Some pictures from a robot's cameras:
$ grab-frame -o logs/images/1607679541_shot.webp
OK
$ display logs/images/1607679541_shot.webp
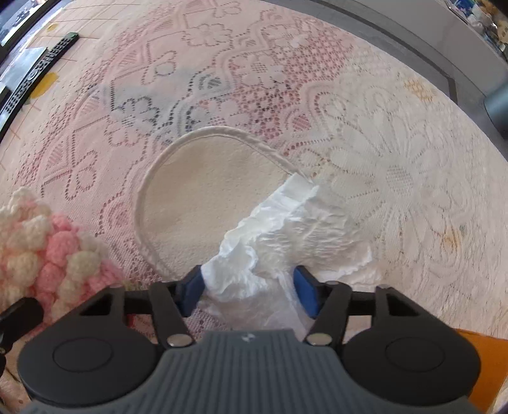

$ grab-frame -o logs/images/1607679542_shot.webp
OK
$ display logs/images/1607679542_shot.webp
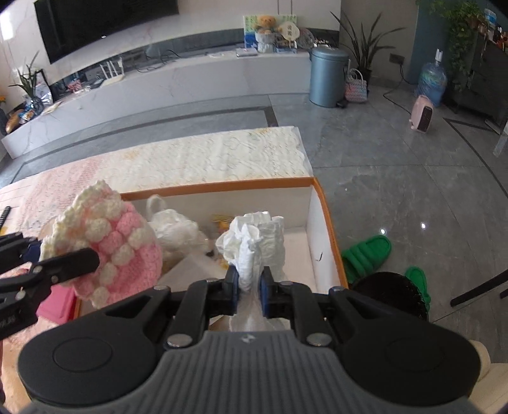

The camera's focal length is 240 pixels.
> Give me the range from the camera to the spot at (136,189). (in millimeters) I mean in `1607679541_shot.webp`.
184 millimeters
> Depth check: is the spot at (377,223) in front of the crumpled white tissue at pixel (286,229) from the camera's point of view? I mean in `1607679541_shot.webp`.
No
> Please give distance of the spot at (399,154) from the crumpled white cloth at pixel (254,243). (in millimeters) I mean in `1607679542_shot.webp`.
1338 millimeters
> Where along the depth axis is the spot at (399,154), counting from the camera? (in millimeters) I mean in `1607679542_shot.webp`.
1112 millimeters
